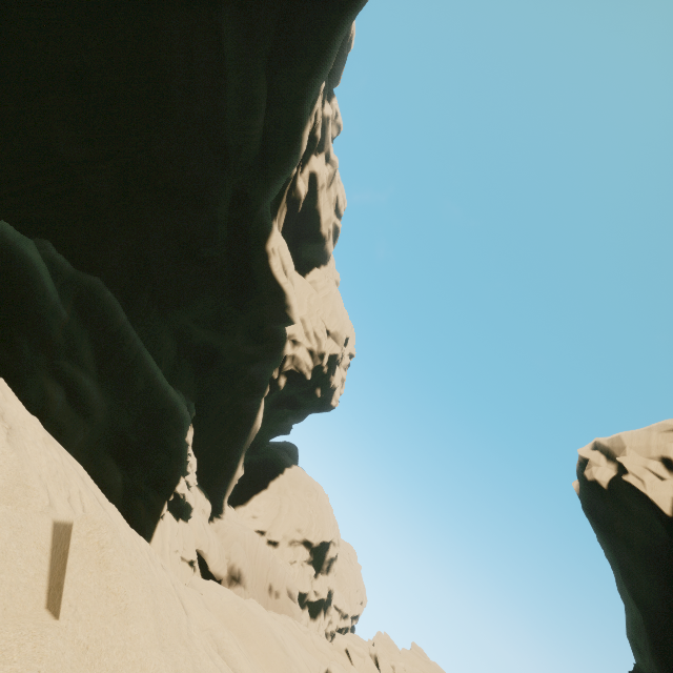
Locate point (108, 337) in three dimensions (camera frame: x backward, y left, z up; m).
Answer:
(-14.39, 9.74, -0.02)

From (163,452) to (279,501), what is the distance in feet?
87.1

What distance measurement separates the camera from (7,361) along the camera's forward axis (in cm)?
920

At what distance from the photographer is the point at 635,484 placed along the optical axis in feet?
51.1

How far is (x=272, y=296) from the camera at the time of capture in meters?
26.8

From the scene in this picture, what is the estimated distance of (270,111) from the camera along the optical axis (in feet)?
66.9

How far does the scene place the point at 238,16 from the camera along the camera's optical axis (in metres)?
13.9

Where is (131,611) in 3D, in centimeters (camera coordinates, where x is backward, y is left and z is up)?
(-139, 85, -114)

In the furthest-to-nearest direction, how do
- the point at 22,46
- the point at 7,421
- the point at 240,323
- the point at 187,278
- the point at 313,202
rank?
1. the point at 313,202
2. the point at 240,323
3. the point at 187,278
4. the point at 22,46
5. the point at 7,421

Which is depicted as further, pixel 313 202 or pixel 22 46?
pixel 313 202

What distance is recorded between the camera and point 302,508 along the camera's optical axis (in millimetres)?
41344

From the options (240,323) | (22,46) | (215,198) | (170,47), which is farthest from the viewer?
(240,323)

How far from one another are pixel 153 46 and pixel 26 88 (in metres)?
5.06

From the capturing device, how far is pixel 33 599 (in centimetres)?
124

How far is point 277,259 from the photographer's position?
25.9 m

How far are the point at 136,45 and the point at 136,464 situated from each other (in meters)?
17.5

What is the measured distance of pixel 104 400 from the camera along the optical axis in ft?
44.5

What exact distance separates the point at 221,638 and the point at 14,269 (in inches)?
431

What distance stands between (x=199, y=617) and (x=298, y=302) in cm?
3872

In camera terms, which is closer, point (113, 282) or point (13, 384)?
point (13, 384)

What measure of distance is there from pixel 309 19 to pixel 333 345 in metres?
35.5

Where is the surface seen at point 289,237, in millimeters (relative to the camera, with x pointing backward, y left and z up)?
(-44281, 6158, 13077)

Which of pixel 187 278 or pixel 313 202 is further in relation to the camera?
pixel 313 202
